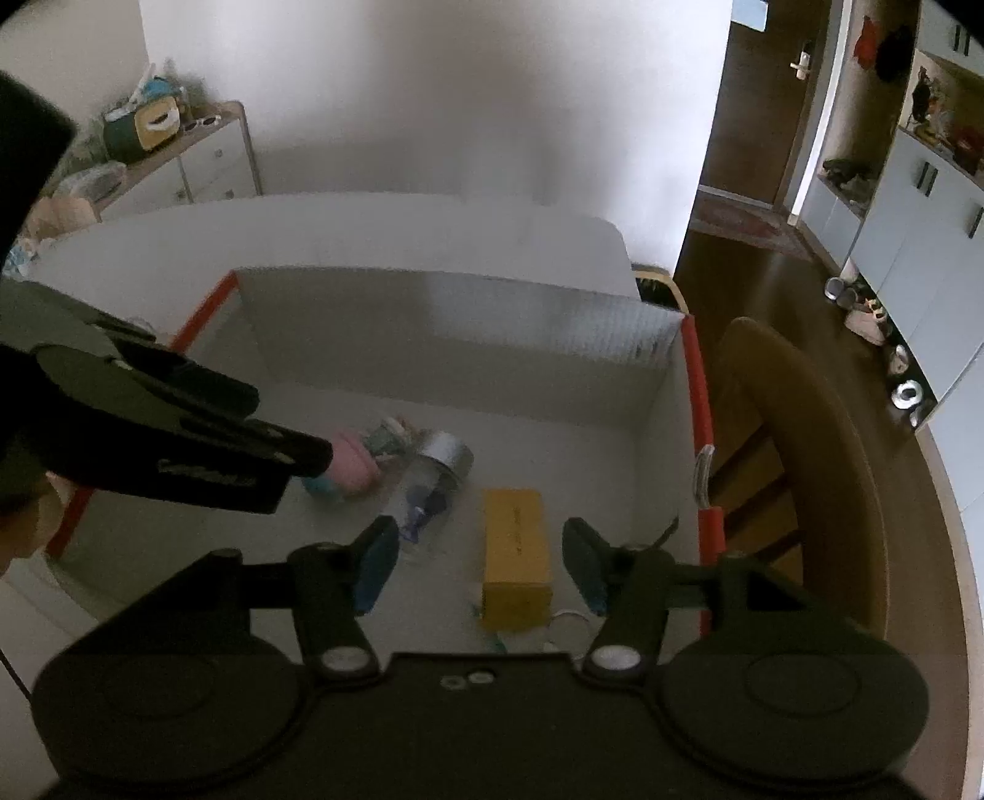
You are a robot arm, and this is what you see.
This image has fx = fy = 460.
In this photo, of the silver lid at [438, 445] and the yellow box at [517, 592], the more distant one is the silver lid.
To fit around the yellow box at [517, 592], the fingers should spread 3 cm.
